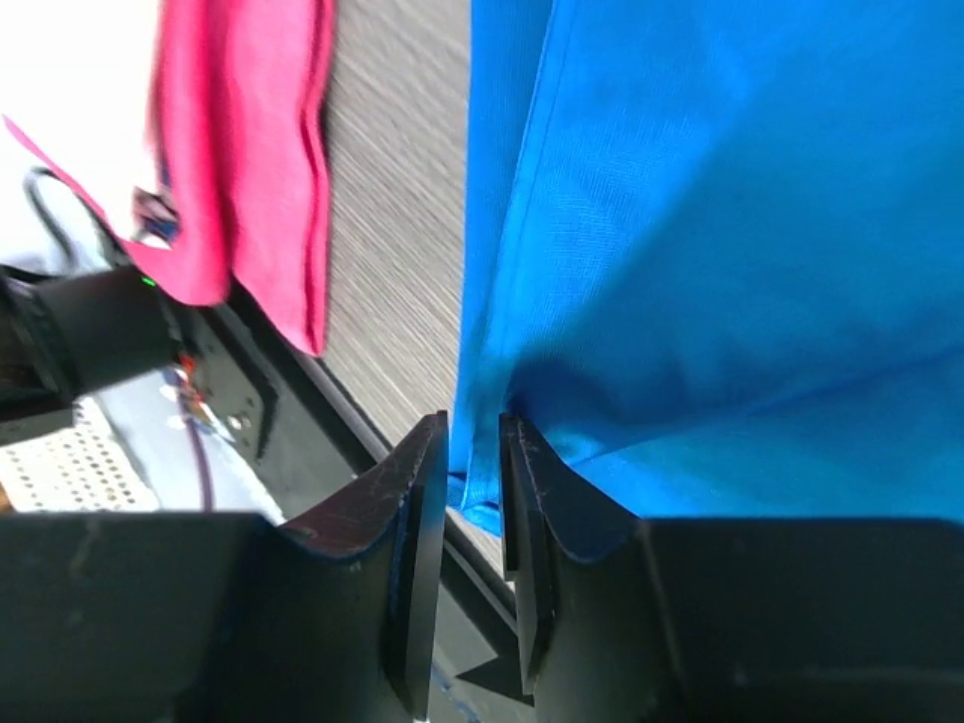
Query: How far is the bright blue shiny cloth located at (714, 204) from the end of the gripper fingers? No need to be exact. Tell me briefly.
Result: That's about 8 centimeters.
